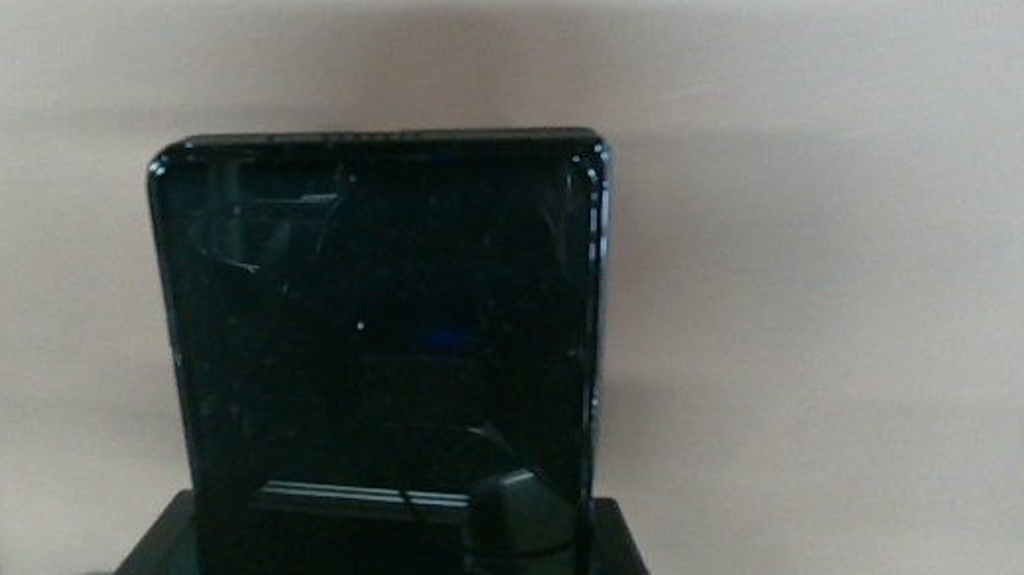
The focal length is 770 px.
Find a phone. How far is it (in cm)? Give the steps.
Pixel: (381, 294)
Endpoints: (184, 423), (593, 423)
Apparent span = 593 − 184 = 409 px
Physical span ≈ 6.9 cm
Depth = focal length × physical span / apparent span = 770 × 6.9 / 409 = 13.0 cm
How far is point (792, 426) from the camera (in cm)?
18.1
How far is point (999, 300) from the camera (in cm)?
16.8
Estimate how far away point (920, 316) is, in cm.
17.0
